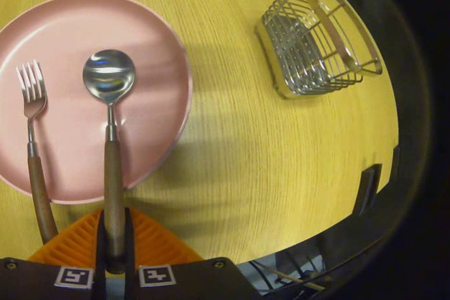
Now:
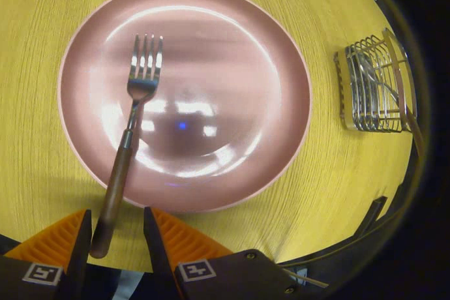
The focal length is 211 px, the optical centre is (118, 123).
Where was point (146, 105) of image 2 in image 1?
[44, 117]
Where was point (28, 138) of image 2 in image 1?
out of view
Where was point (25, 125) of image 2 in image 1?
out of view
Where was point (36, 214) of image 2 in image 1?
out of view
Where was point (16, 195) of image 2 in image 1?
out of view
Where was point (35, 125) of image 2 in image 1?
out of view
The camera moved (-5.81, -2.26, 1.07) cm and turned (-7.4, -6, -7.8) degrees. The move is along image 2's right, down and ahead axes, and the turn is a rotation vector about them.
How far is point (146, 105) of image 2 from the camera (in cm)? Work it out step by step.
In image 1: (44, 117)
Lens distortion: small
Without the rotation = (44, 117) rotated by (7.4, 6, 7.8) degrees = (70, 82)
Parallax in x = 70 - 146 = -76 px
Pixels from centre = 70 - 118 = -48 px
Depth = (focal length × move right - pixels from centre × move ahead) / parallax = (211 × (-5.81) - (-48) × 1.07) / (-76) = (-1225.91 - (-51.36)) / (-76) = -1174.55 / (-76) = 15.5 cm
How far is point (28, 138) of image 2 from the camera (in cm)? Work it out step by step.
In image 1: out of view, so can't triangulate
Depth ≈ 18.5 cm
